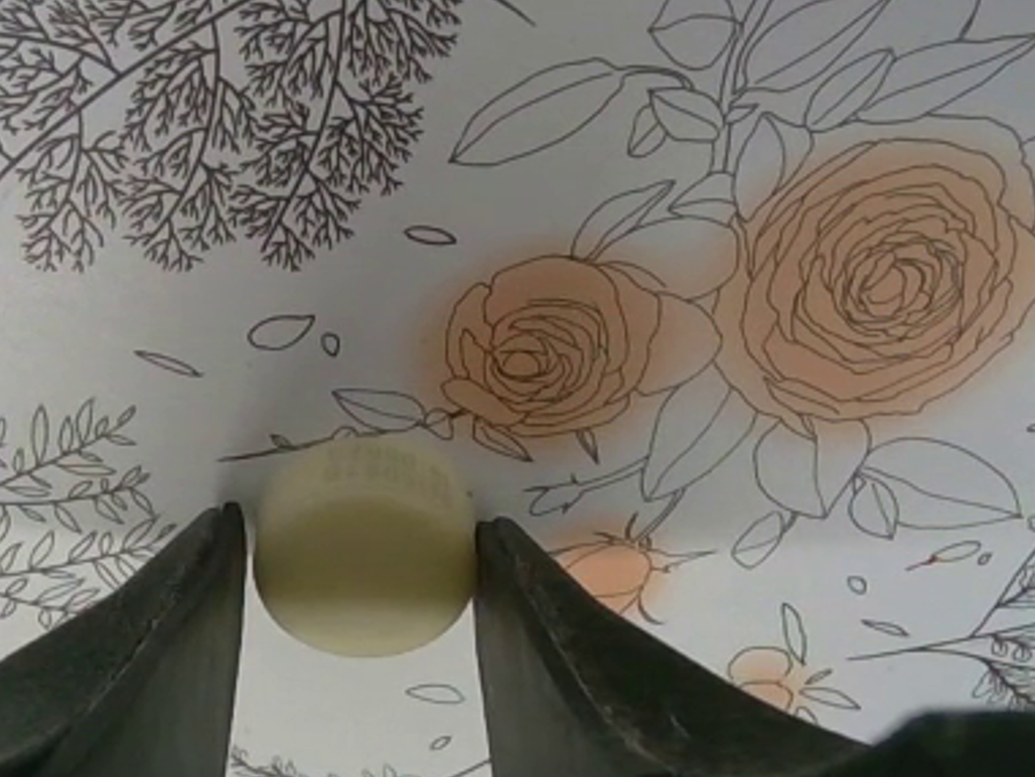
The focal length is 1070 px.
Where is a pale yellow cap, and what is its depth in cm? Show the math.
Position in the image: (368, 517)
Edge pixels: (365, 438), (365, 656)
Apparent span = 656 - 438 = 218 px
Real span ≈ 3.0 cm
Depth = focal length × real span / apparent span = 1070 × 3.0 / 218 = 14.7 cm
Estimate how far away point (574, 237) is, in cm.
12.7
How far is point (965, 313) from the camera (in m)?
0.13
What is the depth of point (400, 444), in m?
0.14
